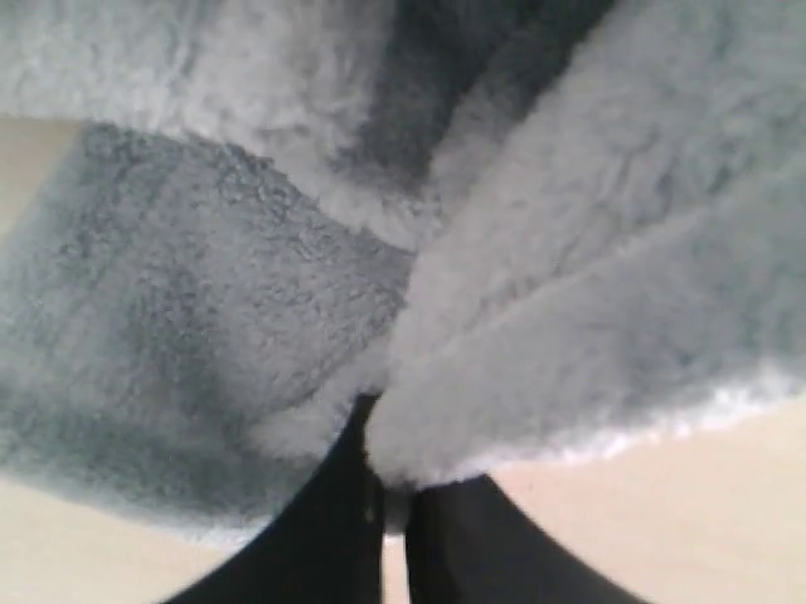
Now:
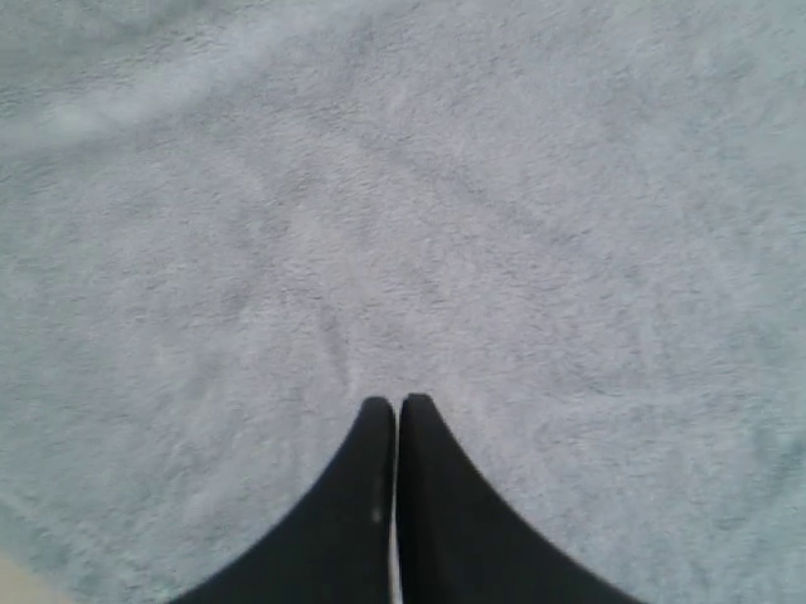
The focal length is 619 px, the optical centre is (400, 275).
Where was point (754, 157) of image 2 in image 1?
out of view
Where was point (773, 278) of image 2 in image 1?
out of view
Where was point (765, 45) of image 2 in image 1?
out of view
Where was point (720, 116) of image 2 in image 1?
out of view
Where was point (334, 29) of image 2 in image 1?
out of view
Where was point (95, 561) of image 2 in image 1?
out of view
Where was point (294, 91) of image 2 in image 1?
out of view
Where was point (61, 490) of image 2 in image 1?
out of view
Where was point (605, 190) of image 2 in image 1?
out of view
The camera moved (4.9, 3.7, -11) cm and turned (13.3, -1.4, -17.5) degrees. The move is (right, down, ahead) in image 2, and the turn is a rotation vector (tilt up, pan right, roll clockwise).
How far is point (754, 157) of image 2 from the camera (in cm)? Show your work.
In image 1: out of view, so can't triangulate
Depth by eye ≈ 22.9 cm
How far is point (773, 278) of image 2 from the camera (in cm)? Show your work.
In image 1: out of view, so can't triangulate
Depth by eye ≈ 22.5 cm
